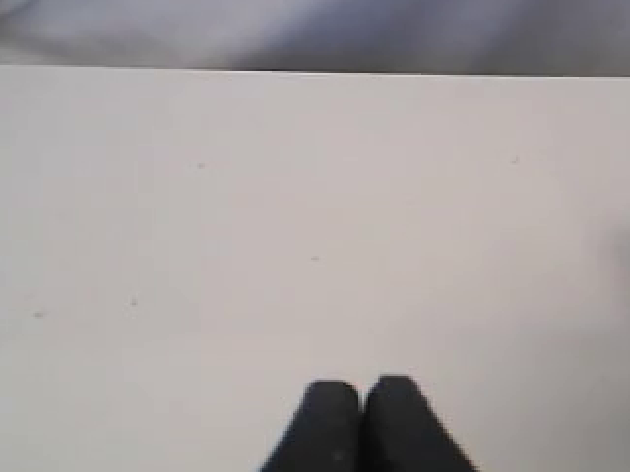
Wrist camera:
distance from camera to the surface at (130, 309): 45.7 cm.
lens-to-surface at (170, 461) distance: 37.4 cm.
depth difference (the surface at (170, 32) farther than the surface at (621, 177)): 29.7 cm.
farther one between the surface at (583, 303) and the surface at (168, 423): The surface at (583, 303).
